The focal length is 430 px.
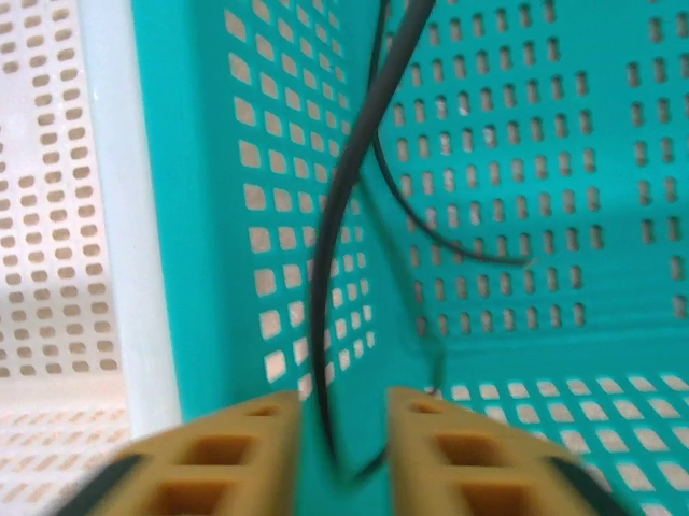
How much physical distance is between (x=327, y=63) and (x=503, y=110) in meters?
0.072

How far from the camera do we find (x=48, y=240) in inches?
8.23

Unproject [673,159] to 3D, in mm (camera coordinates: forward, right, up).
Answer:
(158, 125, 36)

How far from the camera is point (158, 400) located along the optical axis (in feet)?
0.295

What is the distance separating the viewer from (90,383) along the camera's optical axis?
21.3 centimetres

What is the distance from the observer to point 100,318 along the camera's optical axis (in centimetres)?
20.6

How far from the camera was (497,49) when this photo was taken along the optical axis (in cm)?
16.8

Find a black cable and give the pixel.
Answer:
(325, 245)

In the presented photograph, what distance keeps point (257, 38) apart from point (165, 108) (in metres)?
0.040

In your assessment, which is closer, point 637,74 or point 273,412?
point 273,412

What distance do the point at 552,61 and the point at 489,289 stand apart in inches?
3.66

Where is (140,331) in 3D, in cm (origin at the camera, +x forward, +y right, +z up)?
(9.0, -4.3, -1.6)

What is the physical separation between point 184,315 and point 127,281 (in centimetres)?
1.5

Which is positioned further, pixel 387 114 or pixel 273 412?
pixel 387 114

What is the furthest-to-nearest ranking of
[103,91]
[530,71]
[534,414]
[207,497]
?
[530,71], [534,414], [103,91], [207,497]

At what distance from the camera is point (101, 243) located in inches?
8.01

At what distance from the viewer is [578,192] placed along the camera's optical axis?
0.541 ft

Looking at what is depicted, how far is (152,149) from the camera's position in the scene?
8.8 cm
